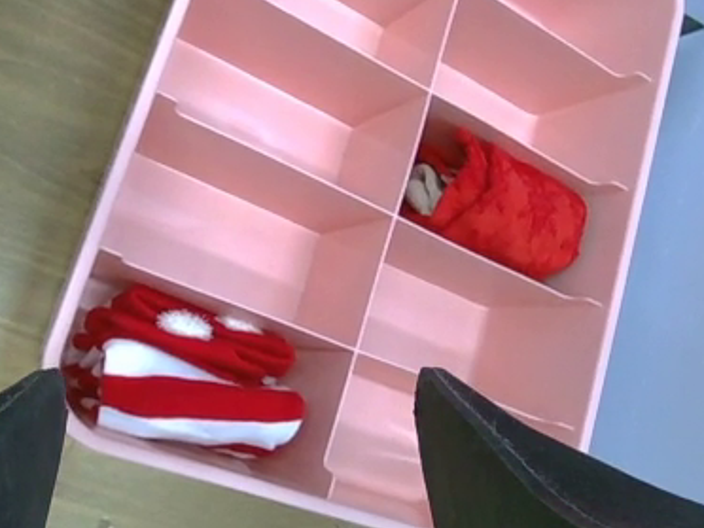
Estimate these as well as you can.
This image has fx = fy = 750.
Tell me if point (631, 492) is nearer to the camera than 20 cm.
yes

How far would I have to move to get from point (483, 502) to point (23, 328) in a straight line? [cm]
24.8 cm

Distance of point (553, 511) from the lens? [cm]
8.2 cm

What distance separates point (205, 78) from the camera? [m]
0.345 m

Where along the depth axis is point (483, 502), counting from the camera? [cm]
10.7 cm

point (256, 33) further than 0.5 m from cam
no

